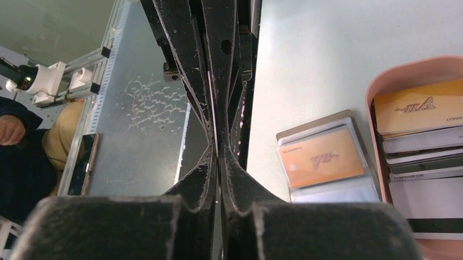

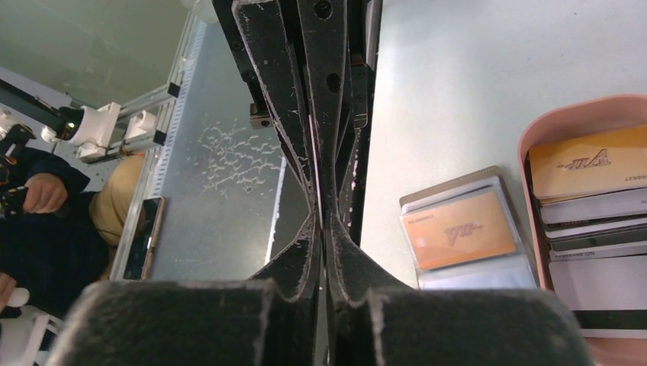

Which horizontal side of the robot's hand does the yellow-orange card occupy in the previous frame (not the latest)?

Right

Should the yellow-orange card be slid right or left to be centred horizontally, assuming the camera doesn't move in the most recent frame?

Left

